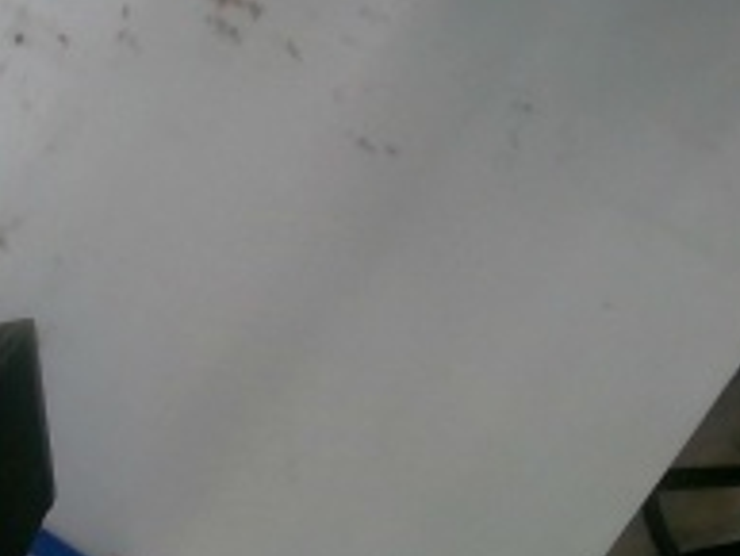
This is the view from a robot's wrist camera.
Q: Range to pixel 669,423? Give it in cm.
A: 31.9 cm
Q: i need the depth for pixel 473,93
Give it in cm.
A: 31.6 cm
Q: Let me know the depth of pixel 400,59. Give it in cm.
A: 31.5 cm
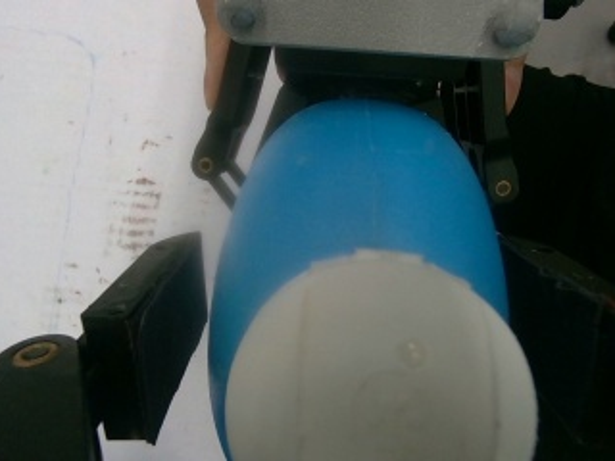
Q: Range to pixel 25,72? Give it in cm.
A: 36.4 cm
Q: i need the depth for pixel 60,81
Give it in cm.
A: 36.4 cm
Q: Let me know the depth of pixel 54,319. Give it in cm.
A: 35.4 cm
